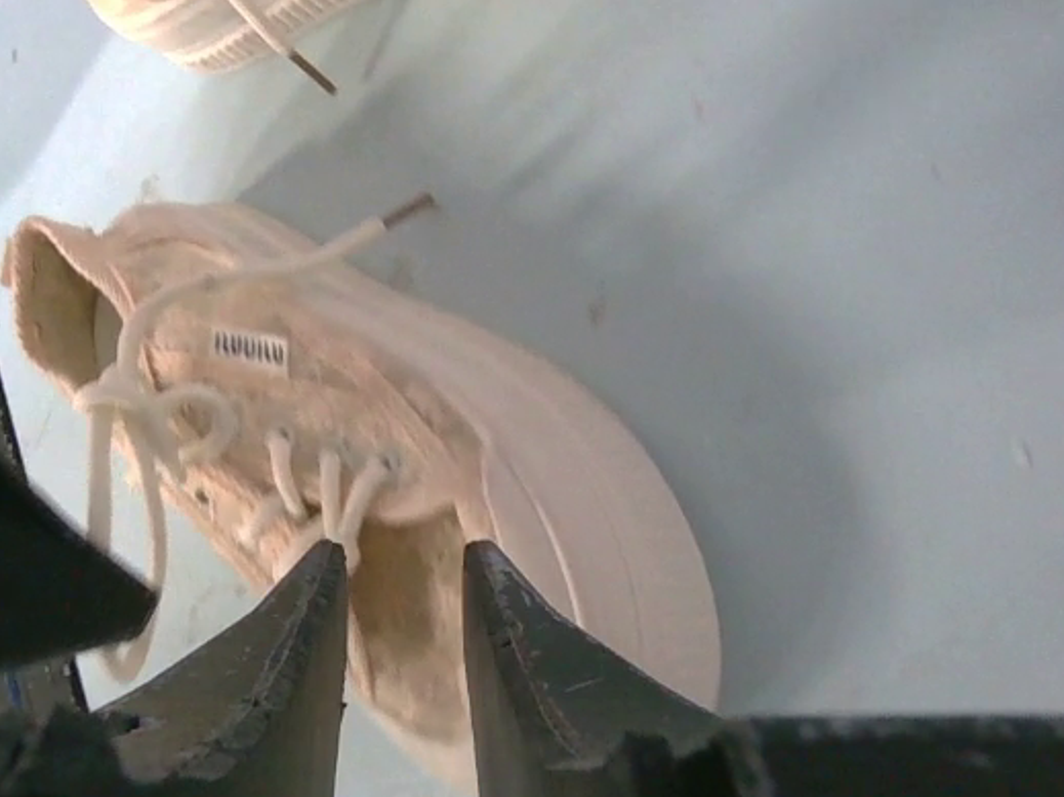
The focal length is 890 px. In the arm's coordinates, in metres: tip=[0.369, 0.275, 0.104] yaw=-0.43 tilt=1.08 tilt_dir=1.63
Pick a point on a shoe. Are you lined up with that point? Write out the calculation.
Shoe: at (329, 414)
Spot straight below the gripper: (574, 535)
Offset right in the image ≈ -0.064 m
Offset up in the image ≈ 0.029 m
Image right, in the arm's axes = (cos(yaw), sin(yaw)) = (cos(-0.43), sin(-0.43)) = (0.909, -0.417)
Image up, in the arm's axes = (-sin(yaw), cos(yaw)) = (0.417, 0.909)
Move = offset right × image right + offset up × image up = -0.064 × (0.909, -0.417) + 0.029 × (0.417, 0.909) = (-0.046, 0.053) m
New position = tip + move = (0.369, 0.275) + (-0.046, 0.053) = (0.323, 0.328) m
Distance to move = √((-0.046)² + 0.053²) = 0.070 m
Lined up (within 0.02 m)? 0.070 ≥ 0.02, so no
